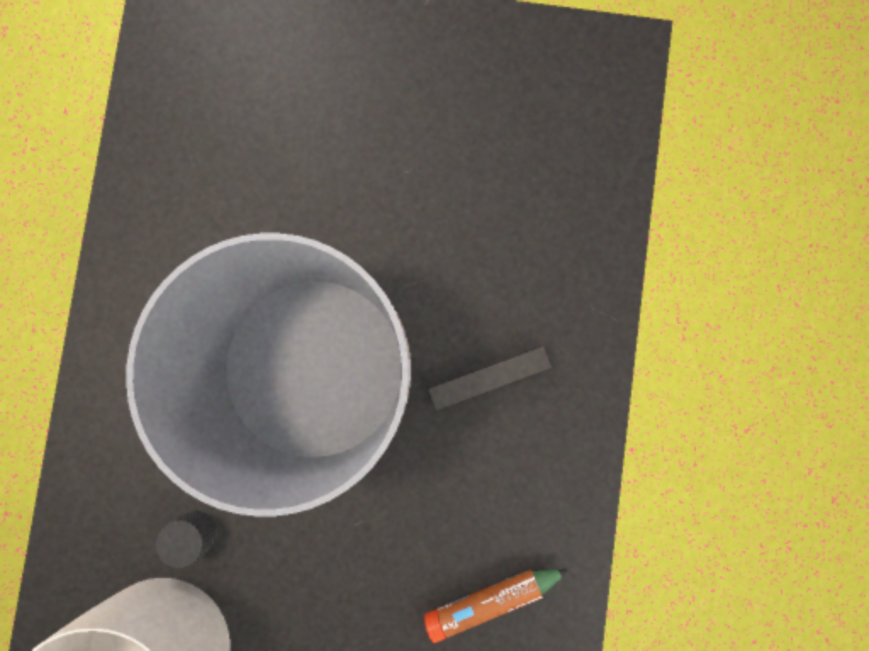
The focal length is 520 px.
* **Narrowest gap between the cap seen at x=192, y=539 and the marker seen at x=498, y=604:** 14.9 centimeters
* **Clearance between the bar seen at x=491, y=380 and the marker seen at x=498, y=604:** 12.0 centimeters
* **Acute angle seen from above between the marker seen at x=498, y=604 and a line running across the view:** 22°
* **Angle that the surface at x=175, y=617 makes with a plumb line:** 2°
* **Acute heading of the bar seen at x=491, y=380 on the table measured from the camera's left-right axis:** 20°
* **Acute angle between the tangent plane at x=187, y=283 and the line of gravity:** 1°
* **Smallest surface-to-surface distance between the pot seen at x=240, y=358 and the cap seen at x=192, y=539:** 5.6 centimeters
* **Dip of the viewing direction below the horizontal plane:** 86°
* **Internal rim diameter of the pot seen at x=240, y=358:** 13.4 centimeters
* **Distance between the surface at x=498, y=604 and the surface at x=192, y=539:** 20.0 centimeters
